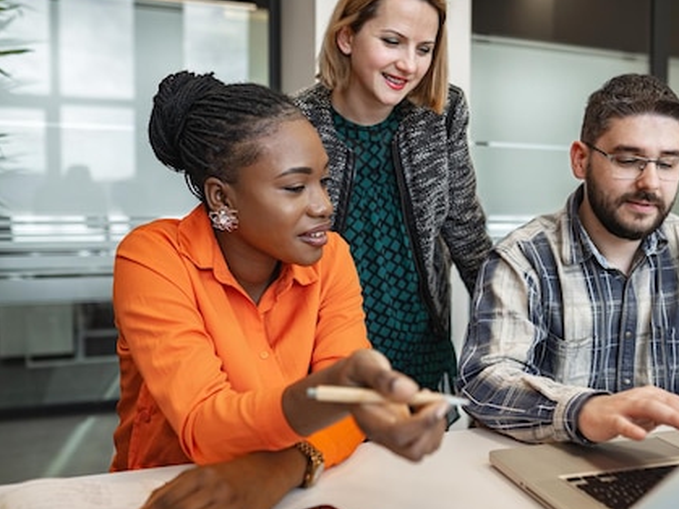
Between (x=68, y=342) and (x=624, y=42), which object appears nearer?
(x=68, y=342)

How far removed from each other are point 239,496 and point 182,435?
184mm

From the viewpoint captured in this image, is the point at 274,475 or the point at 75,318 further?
the point at 75,318

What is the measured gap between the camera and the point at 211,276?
1282 mm

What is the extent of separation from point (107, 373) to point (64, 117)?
1.03 meters

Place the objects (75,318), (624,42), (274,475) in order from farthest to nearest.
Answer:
(624,42) → (75,318) → (274,475)

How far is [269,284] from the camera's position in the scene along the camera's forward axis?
1369 millimetres

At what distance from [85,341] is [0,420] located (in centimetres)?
43

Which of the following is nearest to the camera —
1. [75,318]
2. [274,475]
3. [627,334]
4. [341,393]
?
[341,393]

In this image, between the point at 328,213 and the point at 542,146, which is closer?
the point at 328,213

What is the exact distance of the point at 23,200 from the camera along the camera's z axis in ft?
10.1

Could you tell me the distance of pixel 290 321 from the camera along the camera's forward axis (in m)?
1.34

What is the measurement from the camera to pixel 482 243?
202 centimetres

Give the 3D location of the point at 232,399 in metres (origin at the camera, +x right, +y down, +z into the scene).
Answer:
(-0.14, 0.19, 1.05)

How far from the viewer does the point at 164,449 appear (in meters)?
1.28

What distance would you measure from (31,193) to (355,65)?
68.7 inches

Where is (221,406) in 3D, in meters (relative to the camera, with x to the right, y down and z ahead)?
(-0.16, 0.20, 1.05)

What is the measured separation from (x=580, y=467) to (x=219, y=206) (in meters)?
0.70

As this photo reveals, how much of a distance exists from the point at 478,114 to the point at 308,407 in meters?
2.89

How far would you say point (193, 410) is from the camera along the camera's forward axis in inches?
42.8

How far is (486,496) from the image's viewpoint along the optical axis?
105cm

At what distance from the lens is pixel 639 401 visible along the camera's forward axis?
1091 millimetres

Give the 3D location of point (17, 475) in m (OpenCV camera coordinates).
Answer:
(-1.26, 0.87, 3.17)
